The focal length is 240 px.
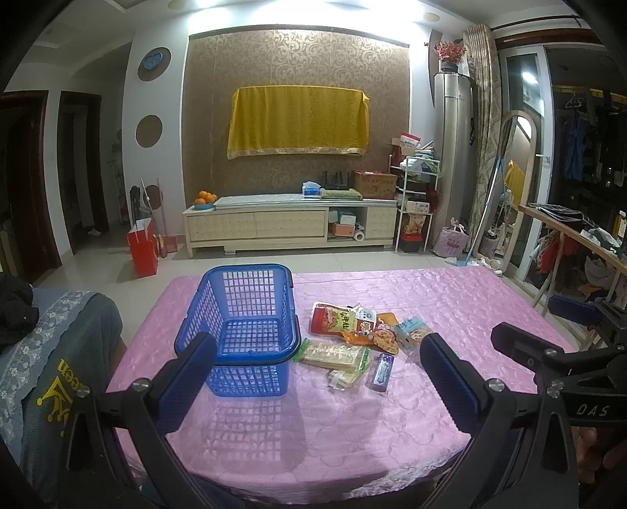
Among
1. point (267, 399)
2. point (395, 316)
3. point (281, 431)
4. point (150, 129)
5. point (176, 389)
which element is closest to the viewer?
point (176, 389)

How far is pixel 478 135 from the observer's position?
1567 millimetres

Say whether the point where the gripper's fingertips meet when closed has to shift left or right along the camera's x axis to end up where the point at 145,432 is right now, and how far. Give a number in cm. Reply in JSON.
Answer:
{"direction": "left", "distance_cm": 4.9}

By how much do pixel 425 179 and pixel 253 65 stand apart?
1.72 m

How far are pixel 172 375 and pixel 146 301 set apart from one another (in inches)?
59.56

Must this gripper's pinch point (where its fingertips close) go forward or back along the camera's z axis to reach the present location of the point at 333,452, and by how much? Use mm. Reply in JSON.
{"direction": "forward", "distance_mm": 126}

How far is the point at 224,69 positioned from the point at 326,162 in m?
1.24

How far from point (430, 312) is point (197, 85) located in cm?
224.6

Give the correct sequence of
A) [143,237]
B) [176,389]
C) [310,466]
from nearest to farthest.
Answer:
[176,389], [310,466], [143,237]

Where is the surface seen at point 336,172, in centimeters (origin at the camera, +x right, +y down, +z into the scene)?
(16.9, -77.7, 195.8)

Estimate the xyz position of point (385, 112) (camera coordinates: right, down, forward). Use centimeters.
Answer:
(59.9, -131.8, 175.3)

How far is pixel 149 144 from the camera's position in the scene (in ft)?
5.06

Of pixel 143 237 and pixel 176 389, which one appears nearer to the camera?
pixel 176 389

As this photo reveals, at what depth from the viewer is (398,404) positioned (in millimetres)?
328

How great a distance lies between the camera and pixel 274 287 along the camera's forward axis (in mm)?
505

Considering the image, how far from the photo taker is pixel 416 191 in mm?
1740

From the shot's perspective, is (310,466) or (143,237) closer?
(310,466)

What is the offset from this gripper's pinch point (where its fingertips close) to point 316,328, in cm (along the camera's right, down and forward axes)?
(0.0, 10.0, 35.1)

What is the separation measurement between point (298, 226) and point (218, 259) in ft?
2.14

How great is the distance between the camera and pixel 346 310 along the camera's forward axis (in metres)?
0.50

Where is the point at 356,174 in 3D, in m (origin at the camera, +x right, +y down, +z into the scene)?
(0.324, -0.731, 1.874)

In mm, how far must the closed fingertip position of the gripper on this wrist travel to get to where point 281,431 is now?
268

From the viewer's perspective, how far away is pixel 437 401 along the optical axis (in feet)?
1.06

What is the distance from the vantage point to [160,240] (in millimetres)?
1757

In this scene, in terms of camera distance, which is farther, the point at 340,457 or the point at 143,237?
the point at 143,237

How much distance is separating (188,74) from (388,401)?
242.3 centimetres

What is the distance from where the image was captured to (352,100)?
1625 mm
